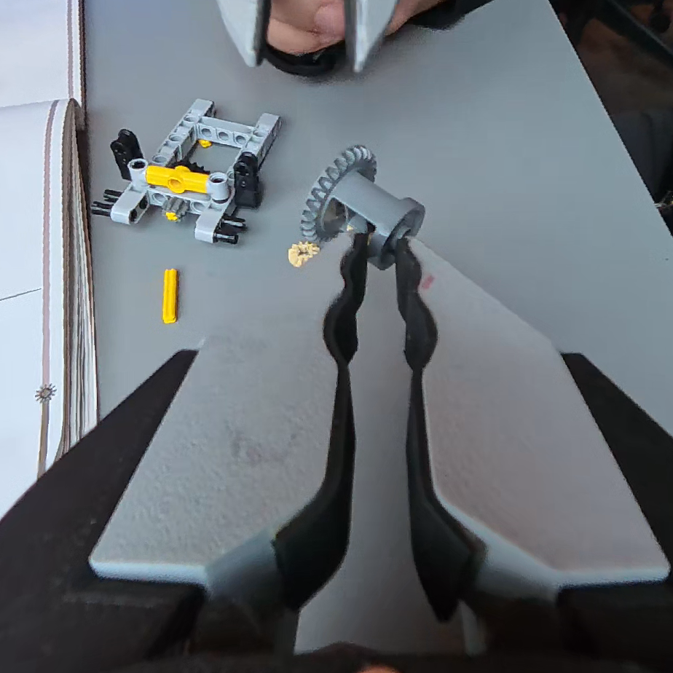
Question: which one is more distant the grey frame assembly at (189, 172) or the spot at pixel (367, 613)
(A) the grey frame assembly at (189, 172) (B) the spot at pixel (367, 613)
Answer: (A) the grey frame assembly at (189, 172)

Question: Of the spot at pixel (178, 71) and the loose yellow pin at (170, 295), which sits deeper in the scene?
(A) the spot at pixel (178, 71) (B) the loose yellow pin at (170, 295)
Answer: (A) the spot at pixel (178, 71)

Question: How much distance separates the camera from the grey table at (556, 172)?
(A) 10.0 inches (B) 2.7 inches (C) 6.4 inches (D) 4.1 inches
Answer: (A) 10.0 inches

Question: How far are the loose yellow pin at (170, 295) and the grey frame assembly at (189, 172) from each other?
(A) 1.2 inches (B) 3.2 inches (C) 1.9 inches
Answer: (C) 1.9 inches

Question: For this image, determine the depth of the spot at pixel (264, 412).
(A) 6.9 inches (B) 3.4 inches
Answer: (B) 3.4 inches

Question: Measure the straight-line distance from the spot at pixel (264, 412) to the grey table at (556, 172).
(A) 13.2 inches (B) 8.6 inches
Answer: (B) 8.6 inches

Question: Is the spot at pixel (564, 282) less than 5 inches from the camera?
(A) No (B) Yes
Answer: (A) No

